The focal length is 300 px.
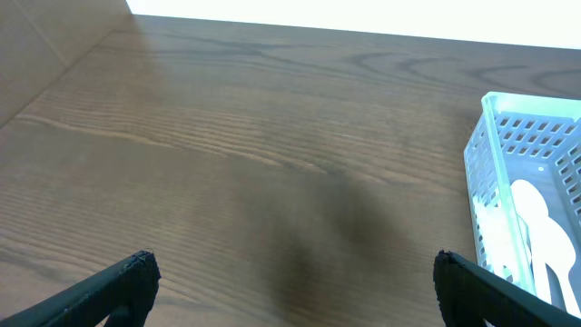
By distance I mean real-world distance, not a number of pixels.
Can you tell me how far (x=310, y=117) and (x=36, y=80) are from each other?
0.473 metres

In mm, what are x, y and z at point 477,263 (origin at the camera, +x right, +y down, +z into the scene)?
(189, 102, 299)

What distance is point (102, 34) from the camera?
60.7cm

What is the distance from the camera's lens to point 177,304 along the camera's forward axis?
292 millimetres

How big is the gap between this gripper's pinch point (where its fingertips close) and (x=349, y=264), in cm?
23.2

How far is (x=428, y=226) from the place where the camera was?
0.329 metres

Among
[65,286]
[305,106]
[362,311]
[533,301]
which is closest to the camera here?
[533,301]

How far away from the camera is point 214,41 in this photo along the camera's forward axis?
57.9 centimetres

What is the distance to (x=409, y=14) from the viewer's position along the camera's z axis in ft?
1.711

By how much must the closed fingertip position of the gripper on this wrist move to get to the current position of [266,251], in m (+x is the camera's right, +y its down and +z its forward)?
(-0.028, 0.061, 0.225)

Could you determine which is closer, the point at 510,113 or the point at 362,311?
the point at 362,311

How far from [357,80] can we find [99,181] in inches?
16.10

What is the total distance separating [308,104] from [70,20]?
47.1 centimetres

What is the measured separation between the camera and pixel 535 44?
1.697 ft

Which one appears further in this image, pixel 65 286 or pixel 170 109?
pixel 170 109

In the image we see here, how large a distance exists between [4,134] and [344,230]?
0.528 m

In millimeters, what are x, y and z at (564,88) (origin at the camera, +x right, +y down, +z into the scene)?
(421, -117, 454)

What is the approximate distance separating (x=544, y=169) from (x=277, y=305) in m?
0.362

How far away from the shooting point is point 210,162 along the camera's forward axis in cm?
39.8

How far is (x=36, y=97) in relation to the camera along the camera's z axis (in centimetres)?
50.0

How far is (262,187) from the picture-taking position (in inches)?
14.56

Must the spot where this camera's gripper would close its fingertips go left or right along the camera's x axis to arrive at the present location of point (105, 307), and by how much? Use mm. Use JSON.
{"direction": "left", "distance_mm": 45}

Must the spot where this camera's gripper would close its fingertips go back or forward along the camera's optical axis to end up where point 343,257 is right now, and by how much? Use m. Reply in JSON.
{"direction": "forward", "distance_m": 0.218}

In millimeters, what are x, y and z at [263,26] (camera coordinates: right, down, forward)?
(-61, -281, 603)

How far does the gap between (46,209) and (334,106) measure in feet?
1.340

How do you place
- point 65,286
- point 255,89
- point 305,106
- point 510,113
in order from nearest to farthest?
point 65,286, point 510,113, point 305,106, point 255,89

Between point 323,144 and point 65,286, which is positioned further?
point 323,144
